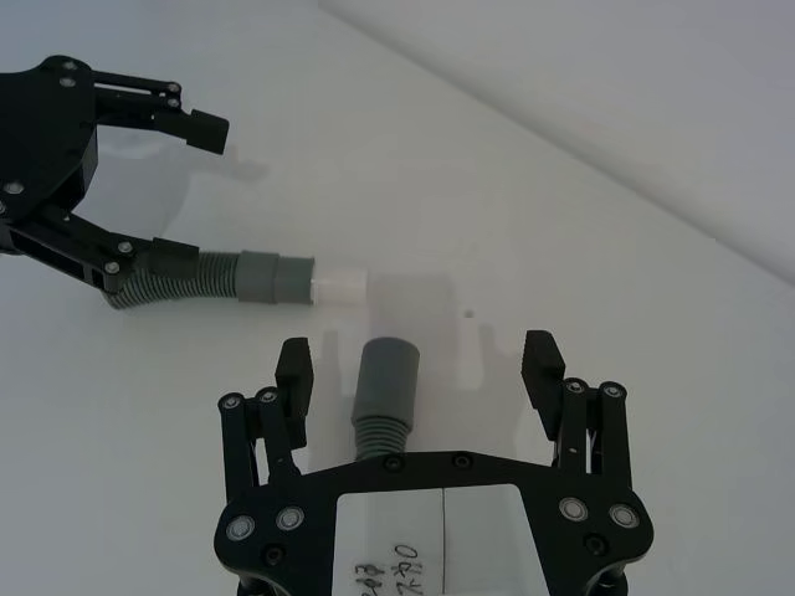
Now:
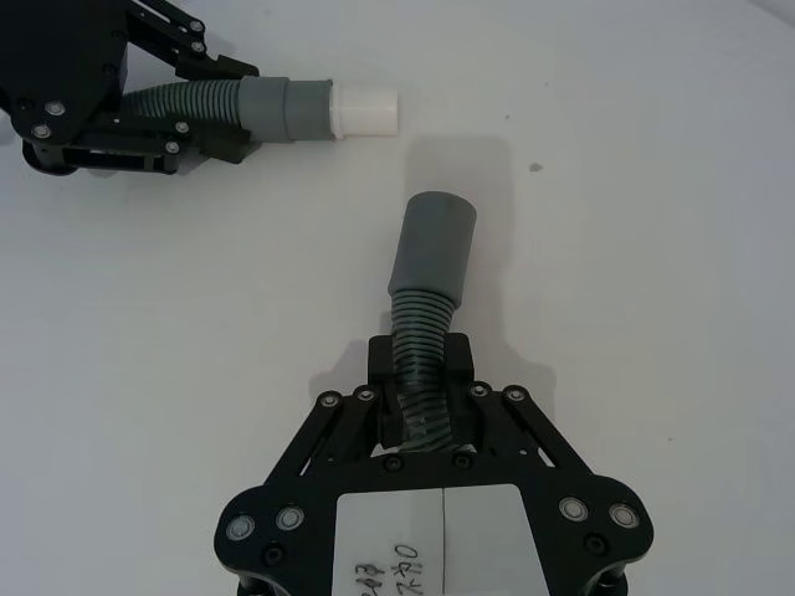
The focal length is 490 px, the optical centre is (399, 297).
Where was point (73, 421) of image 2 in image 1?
[62, 553]
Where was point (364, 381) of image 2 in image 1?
hidden
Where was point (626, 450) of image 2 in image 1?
hidden
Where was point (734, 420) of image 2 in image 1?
hidden
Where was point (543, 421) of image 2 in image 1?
hidden
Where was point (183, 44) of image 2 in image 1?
moved
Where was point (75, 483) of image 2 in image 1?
out of view
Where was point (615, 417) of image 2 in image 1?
hidden
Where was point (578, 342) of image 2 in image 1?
hidden
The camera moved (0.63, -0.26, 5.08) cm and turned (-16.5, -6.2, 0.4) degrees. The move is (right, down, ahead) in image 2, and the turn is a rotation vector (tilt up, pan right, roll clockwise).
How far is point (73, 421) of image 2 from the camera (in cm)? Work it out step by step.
Match in image 1: (62, 553)
Lens distortion: small
Corrected for the turn = (62, 553) rotated by (16.5, 6.2, -0.4) degrees = (163, 385)
Parallax in x = 163 - 73 = 90 px
Pixels from centre = 163 - 399 = -236 px
Depth = (focal length * move right - pixels from centre * move ahead) / parallax = (490 * 0.63 - (-236) * 5.08) / 90 = (308.7 - (-1198.88)) / 90 = 1507.58 / 90 = 16.8 cm
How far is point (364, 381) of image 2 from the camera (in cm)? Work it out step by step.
Match in image 1: hidden, so can't triangulate
Estimated depth ≈ 16.6 cm
